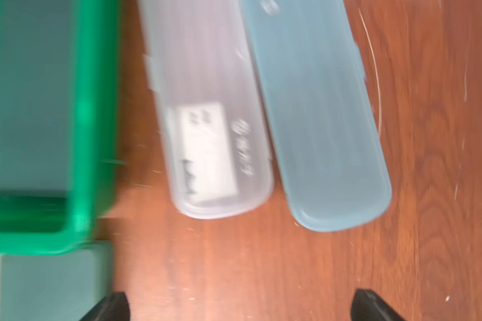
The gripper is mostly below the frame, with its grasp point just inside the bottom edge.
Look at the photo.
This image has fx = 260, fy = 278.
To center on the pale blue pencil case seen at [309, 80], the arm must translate right.
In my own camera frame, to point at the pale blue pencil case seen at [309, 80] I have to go up.
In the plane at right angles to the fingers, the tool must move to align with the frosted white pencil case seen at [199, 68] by 3.7 centimetres to the left and 5.5 centimetres up.
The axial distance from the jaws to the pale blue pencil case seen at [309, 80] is 15.2 centimetres.
